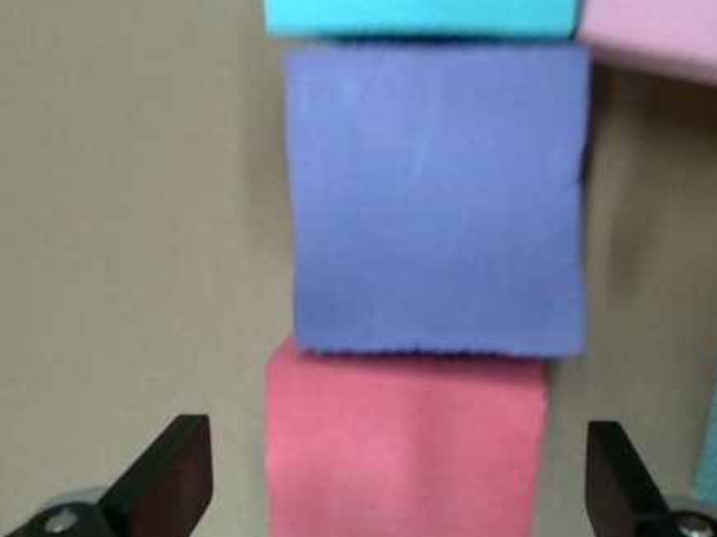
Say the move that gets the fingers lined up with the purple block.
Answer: 0.4 inches right, 3.0 inches up
